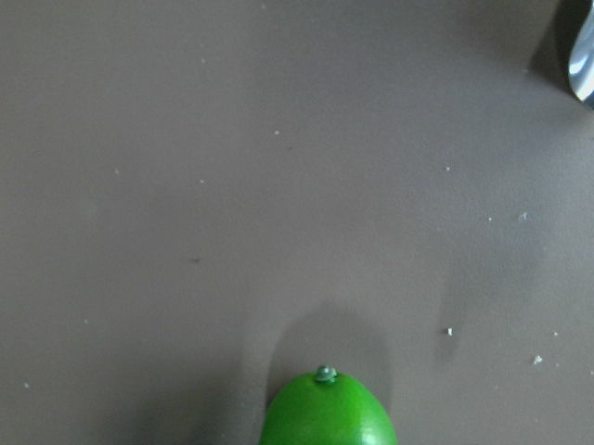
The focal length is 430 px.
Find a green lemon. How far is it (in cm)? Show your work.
Location: (322, 408)
Endpoints: (270, 405), (380, 405)
Apparent size = 380 - 270 = 110 px
True size ≈ 3.9 cm
Depth = focal length × true size / apparent size = 430 × 3.9 / 110 = 15.2 cm
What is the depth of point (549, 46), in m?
0.16
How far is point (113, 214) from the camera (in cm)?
16.4
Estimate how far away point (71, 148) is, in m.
0.16
